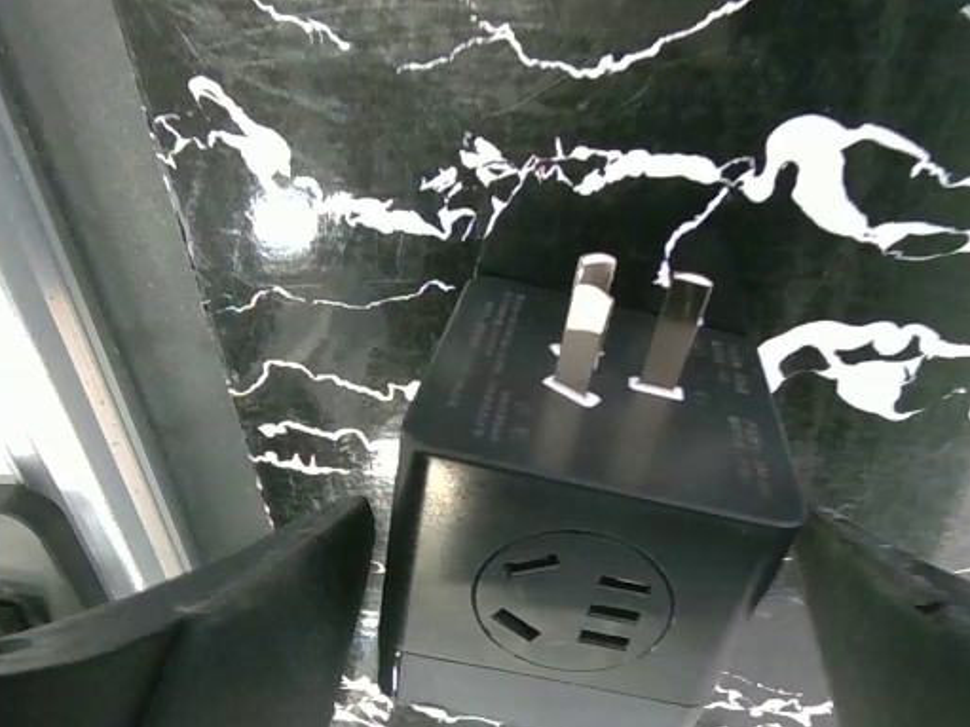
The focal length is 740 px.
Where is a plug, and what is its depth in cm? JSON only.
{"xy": [600, 513], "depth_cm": 10.4}
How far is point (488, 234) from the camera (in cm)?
14.3
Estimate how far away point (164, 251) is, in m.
0.150
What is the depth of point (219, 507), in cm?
18.8
